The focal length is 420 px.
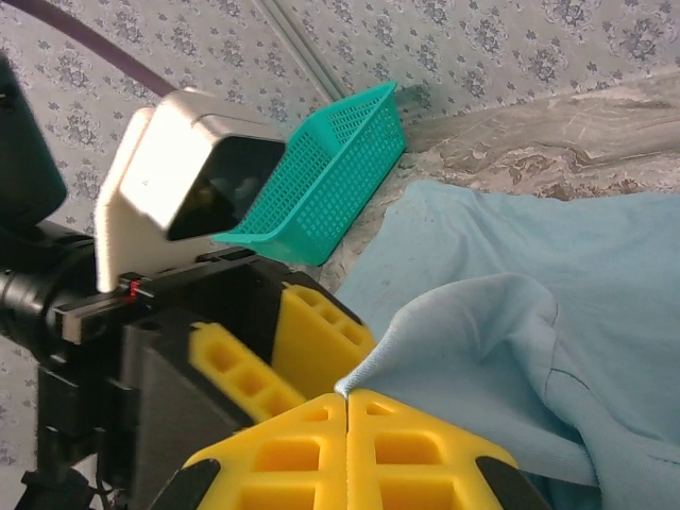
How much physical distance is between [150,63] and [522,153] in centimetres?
60.6

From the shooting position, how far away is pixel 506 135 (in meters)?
0.563

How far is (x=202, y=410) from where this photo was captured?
0.349 ft

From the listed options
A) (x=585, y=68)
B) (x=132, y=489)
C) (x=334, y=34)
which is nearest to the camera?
(x=132, y=489)

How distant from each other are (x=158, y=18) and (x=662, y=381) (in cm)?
81.9

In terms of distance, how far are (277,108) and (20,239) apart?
718 mm

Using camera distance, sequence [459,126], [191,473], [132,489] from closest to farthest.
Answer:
[191,473] < [132,489] < [459,126]

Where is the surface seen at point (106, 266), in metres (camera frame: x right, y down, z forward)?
(-0.086, 0.004, 0.150)

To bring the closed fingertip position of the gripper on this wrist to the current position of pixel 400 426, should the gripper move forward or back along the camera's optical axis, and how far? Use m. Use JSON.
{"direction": "back", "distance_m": 0.020}

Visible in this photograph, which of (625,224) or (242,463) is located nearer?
(242,463)

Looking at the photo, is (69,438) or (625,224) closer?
(69,438)

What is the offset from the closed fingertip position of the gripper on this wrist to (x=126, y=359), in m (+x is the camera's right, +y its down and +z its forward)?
(-0.064, -0.005, 0.028)

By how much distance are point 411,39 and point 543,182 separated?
354 millimetres

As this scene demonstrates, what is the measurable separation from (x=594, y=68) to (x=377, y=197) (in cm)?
33.2

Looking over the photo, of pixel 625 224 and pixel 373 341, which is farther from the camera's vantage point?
pixel 625 224

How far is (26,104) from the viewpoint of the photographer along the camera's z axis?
15.7 centimetres

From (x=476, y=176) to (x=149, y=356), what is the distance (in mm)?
503

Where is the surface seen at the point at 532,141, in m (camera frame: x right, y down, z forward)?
(0.239, -0.142, 0.515)

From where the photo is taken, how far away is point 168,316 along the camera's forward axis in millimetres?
131

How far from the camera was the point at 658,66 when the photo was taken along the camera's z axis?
467 mm

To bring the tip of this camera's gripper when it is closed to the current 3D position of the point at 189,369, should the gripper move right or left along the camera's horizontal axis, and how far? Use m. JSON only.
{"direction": "left", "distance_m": 0.042}

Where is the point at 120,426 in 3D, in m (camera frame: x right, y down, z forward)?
(-0.071, 0.055, 0.132)

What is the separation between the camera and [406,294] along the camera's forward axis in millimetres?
467

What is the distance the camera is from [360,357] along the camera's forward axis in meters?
0.166

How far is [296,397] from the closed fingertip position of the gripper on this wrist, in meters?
0.034

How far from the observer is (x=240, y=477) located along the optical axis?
0.060 m

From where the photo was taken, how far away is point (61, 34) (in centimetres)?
61.9
